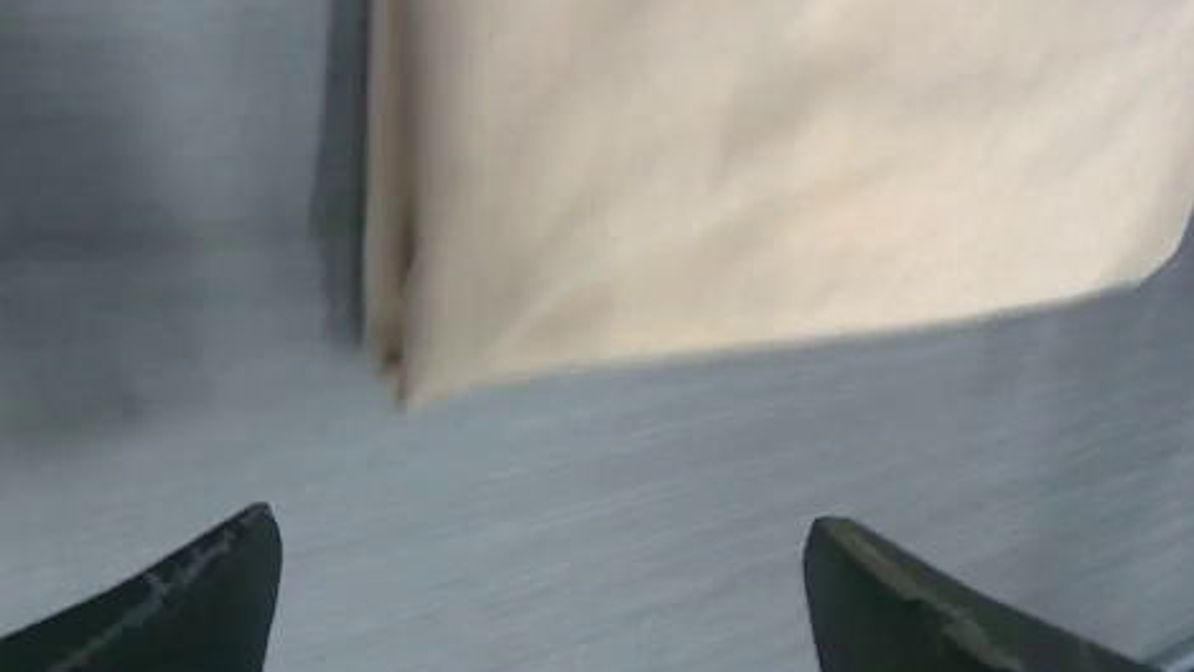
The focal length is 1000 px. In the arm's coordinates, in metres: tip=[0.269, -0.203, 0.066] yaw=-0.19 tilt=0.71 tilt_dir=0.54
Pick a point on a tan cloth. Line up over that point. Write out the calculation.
Tan cloth: at (749, 67)
Spot straight below the gripper: (401, 403)
Error right in the picture ≈ 0.065 m
Error up in the picture ≈ 0.058 m
Picture right, in the arm's axes = (cos(yaw), sin(yaw)) = (cos(-0.19), sin(-0.19)) = (0.982, -0.189)
Picture up, in the arm's axes = (-sin(yaw), cos(yaw)) = (0.189, 0.982)
Move = error right × picture right + error up × picture up = 0.065 × (0.982, -0.189) + 0.058 × (0.189, 0.982) = (0.075, 0.045) m
New position = tip + move = (0.269, -0.203) + (0.075, 0.045) = (0.344, -0.158) m
Length of the move = √(0.075² + 0.045²) = 0.087 m
Already lined up (within 0.02 m)? 0.087 ≥ 0.02, so no
